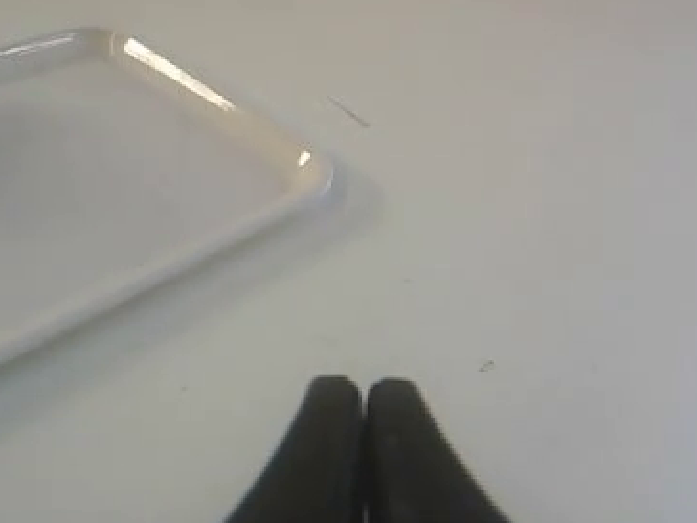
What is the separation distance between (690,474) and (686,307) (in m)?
0.086

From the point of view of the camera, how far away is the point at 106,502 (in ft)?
0.937

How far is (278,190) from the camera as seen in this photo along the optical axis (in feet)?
1.366

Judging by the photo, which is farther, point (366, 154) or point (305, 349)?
point (366, 154)

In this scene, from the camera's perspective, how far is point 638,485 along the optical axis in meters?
0.305

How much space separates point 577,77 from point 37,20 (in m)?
0.308

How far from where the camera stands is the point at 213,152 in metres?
0.436

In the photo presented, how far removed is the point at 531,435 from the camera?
31.8cm

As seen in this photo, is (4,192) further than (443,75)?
No

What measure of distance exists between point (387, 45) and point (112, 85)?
0.161 m

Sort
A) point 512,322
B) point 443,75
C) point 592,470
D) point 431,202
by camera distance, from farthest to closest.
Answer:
point 443,75 > point 431,202 > point 512,322 > point 592,470

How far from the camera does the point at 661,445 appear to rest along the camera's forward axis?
31.9 cm

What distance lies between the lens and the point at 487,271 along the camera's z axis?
384mm

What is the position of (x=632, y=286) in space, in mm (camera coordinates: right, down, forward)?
(115, 10, 384)

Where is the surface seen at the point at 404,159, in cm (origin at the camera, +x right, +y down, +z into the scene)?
(2.7, -4.8, 44.6)

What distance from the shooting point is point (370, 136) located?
46.0cm

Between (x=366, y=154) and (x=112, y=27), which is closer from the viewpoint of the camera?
(x=366, y=154)

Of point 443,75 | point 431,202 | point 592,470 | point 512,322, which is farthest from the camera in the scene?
point 443,75

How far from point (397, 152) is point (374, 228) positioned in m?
0.065

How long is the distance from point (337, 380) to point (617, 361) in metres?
0.105

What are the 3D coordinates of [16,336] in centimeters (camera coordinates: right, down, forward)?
(-11.3, 2.5, 32.8)

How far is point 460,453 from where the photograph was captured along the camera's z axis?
12.18 inches
